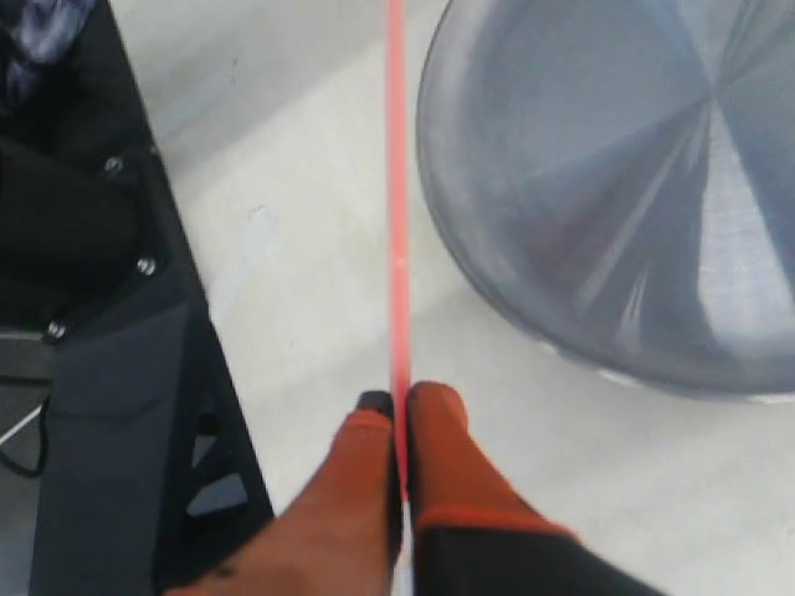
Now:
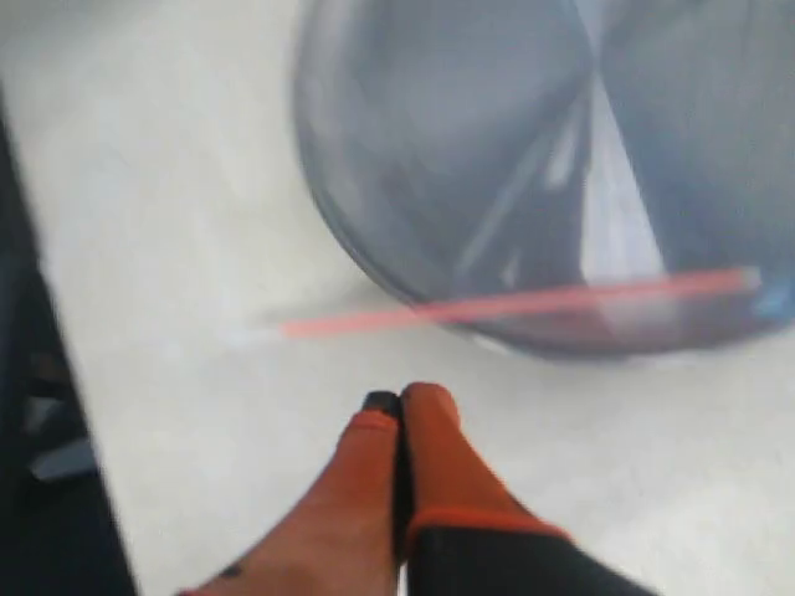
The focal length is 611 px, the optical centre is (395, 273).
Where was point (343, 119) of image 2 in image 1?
[458, 165]
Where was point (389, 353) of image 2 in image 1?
[514, 385]
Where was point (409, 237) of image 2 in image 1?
[527, 274]
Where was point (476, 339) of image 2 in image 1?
[602, 373]
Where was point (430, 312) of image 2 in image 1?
[553, 346]
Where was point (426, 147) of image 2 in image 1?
[540, 186]
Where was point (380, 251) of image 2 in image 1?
[500, 288]
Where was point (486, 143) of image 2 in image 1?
[600, 178]
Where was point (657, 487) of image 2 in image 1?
out of view
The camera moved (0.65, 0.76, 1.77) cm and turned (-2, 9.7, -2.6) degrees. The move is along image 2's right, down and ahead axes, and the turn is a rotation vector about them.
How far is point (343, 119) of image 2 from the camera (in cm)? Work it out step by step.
In image 1: (458, 165)
Lens distortion: small
Without the rotation = (458, 165) rotated by (2, -9.7, 2.6) degrees = (360, 144)
Parallax in y = 144 - 119 = 25 px
Pixels from centre = 144 - 273 = -129 px
Depth = (focal length · move down - pixels from centre · move ahead) / parallax = (611 · 0.76 - (-129) · 1.77) / 25 = (464.36 - (-228.33)) / 25 = 692.69 / 25 = 27.7 cm
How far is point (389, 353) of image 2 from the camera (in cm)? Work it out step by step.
In image 1: (514, 385)
Lens distortion: small
Without the rotation = (514, 385) rotated by (2, -9.7, 2.6) degrees = (404, 364)
Parallax in x = 404 - 389 = 15 px
Pixels from centre = 404 - 395 = 9 px
Depth = (focal length · move right - pixels from centre · move ahead) / parallax = (611 · 0.65 - 9 · 1.77) / 15 = (397.15 - 15.93) / 15 = 381.22 / 15 = 25.4 cm
